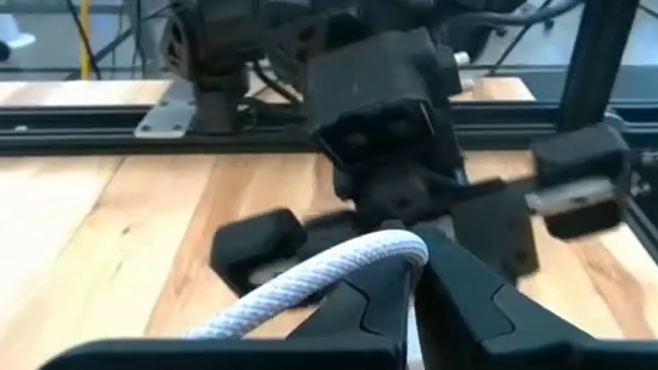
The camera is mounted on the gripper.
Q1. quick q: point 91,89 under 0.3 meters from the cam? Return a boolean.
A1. false

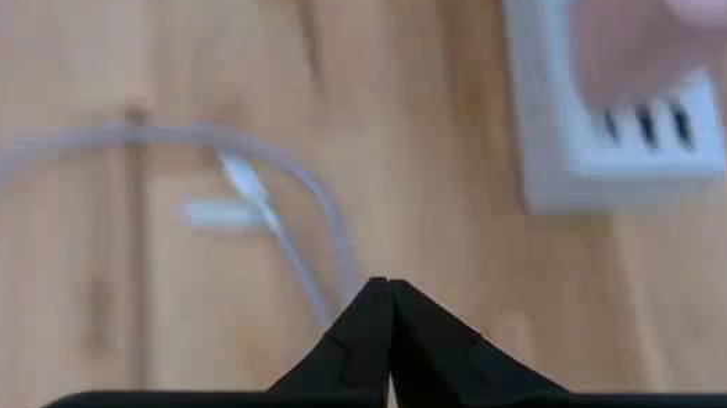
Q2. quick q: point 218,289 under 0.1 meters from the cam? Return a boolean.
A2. false

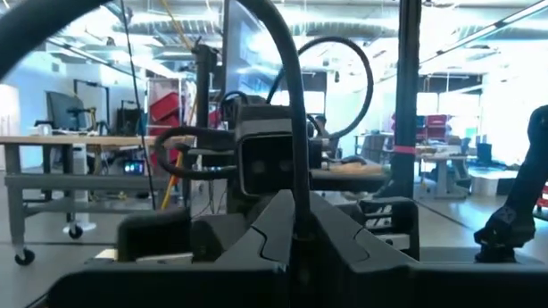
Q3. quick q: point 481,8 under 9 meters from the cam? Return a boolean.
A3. true

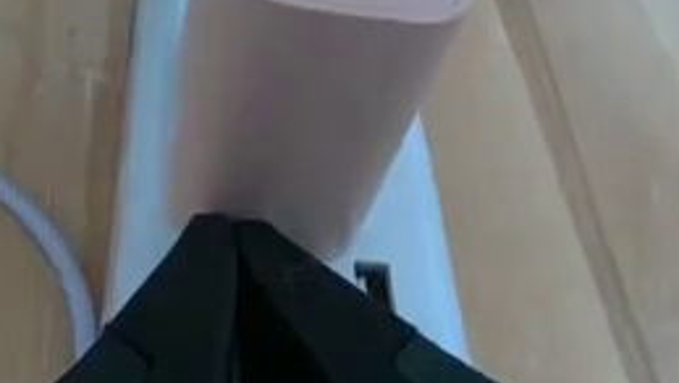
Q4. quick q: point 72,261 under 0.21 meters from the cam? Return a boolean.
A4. true

